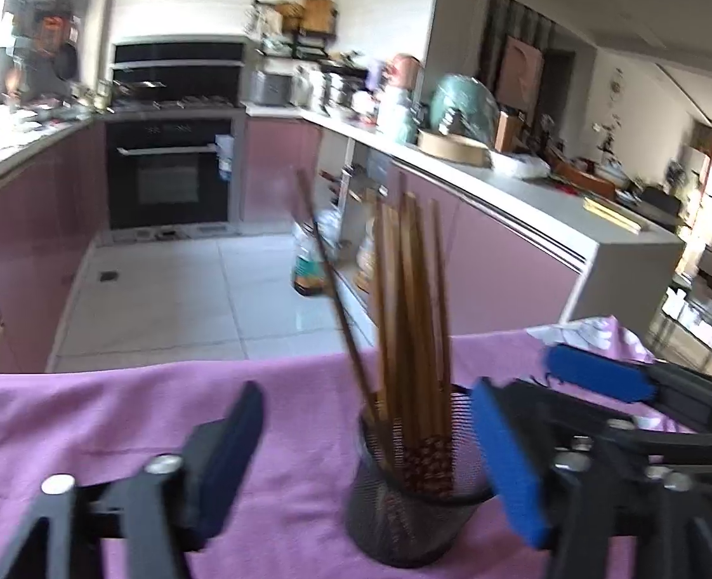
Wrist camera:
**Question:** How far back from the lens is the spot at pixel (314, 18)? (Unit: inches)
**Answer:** 91 in.

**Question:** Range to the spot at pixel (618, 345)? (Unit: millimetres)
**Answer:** 478 mm.

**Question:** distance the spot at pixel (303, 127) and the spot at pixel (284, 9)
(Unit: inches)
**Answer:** 39 in.

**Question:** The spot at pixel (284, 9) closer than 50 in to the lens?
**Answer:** No.

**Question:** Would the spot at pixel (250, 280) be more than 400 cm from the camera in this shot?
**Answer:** No.

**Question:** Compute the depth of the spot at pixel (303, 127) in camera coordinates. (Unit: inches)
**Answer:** 88 in.

